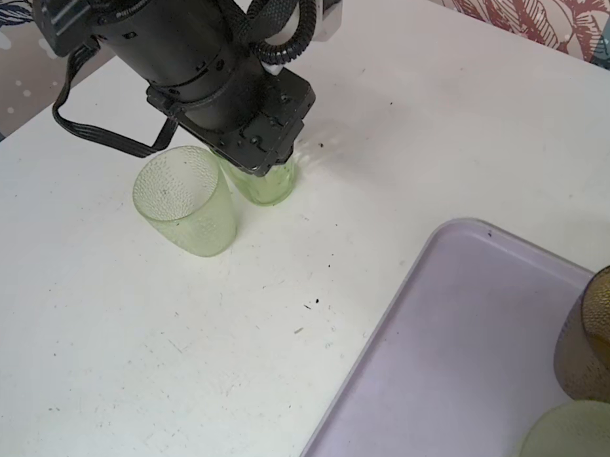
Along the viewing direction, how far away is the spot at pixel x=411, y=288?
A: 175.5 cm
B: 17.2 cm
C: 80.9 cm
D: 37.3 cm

D

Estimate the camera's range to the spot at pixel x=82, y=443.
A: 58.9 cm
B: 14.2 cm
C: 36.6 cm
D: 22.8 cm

C

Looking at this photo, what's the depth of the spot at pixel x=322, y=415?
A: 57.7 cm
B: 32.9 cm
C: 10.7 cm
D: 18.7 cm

B

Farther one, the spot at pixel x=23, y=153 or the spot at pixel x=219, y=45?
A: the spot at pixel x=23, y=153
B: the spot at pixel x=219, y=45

A

